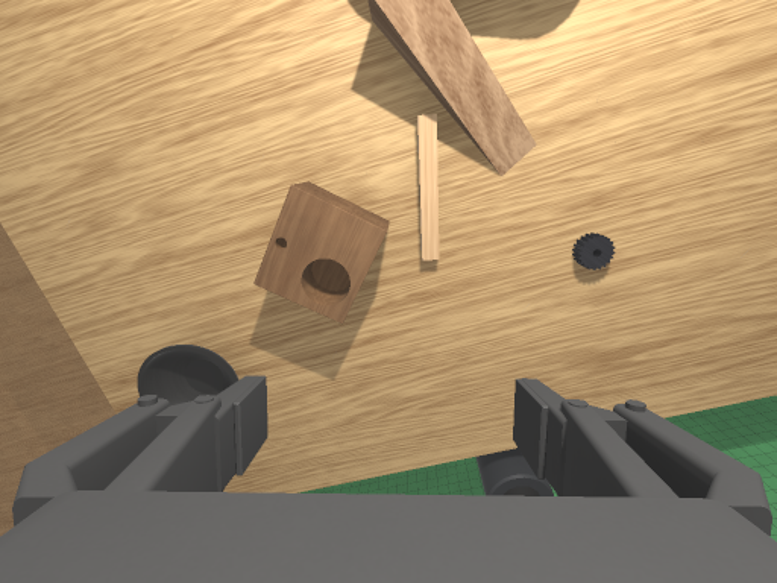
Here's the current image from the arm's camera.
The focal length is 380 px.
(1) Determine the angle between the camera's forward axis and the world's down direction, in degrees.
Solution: 19
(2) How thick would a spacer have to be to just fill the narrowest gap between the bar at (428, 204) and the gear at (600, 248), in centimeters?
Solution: 14.9
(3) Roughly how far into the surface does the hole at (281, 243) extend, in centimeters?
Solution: 0.8
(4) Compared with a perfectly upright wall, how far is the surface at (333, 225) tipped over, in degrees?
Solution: 90
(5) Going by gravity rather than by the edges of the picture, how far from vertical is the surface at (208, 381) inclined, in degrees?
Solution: 90
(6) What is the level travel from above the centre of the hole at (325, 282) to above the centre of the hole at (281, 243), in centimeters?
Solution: 5.6
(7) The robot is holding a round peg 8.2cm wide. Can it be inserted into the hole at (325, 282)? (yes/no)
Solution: no
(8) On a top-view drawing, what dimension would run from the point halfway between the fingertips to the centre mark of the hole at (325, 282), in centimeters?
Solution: 7.8
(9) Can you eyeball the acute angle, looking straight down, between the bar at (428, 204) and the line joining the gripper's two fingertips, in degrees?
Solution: 86
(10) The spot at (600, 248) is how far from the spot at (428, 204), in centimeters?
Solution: 18.9
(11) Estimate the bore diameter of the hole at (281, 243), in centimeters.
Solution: 1.1
